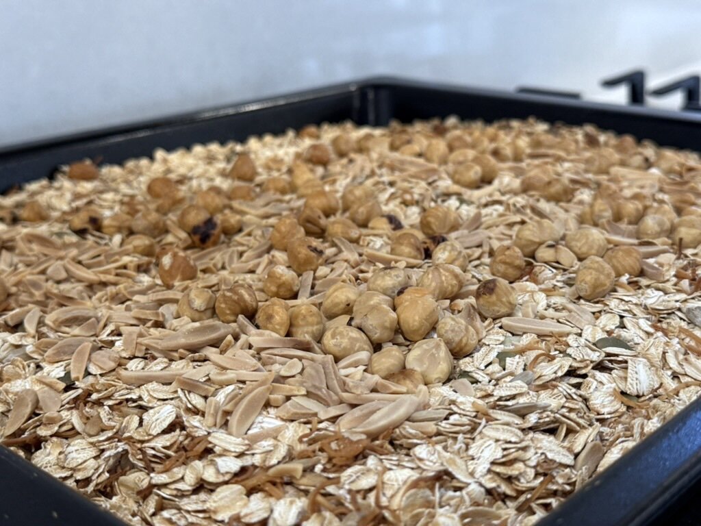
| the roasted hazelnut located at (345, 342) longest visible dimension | 14 mm |
